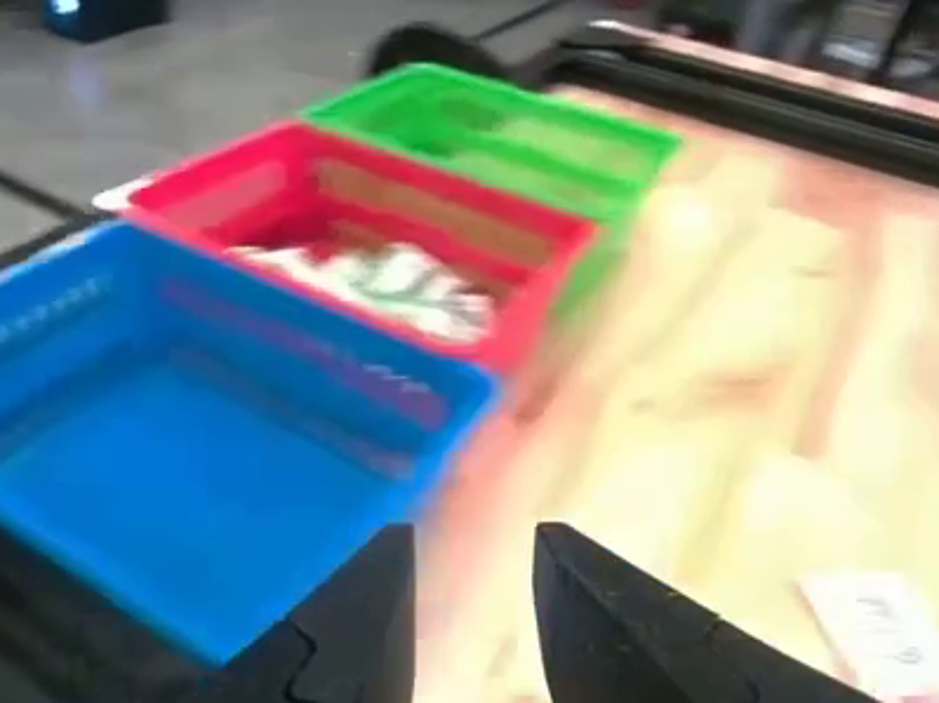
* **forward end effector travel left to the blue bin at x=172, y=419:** 158 millimetres
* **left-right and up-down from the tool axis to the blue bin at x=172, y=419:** 95 millimetres left and 33 millimetres down
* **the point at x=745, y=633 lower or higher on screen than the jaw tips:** Lower
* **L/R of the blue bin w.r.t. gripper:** Left
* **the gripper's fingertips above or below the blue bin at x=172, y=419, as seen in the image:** Below
